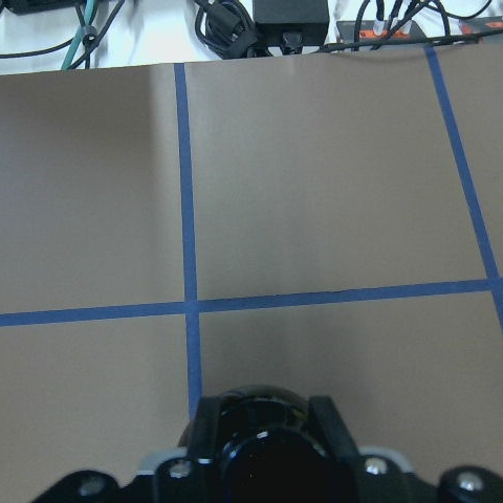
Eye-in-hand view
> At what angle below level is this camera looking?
Approx. 69°
